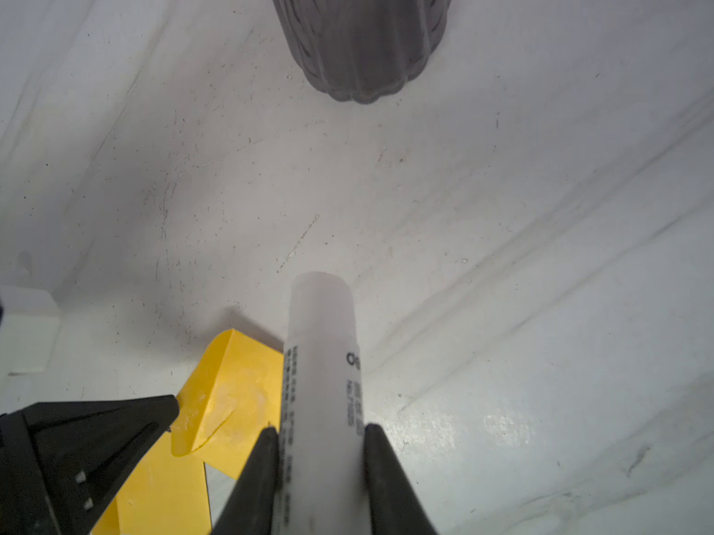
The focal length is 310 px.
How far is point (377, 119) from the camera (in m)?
0.22
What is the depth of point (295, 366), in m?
0.09
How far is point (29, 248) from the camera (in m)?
0.34
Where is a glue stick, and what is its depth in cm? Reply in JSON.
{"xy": [322, 500], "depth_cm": 6.8}
